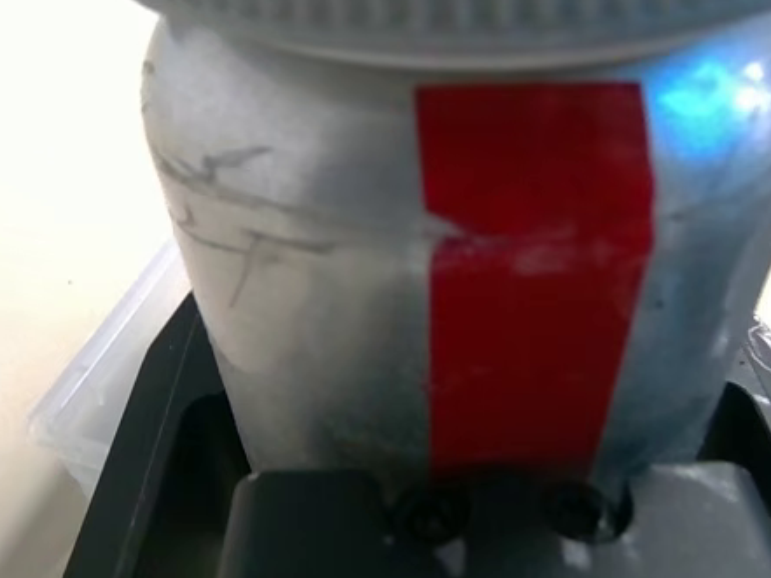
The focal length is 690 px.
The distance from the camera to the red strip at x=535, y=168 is 1.9 in.
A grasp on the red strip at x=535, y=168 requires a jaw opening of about 0.6 in.
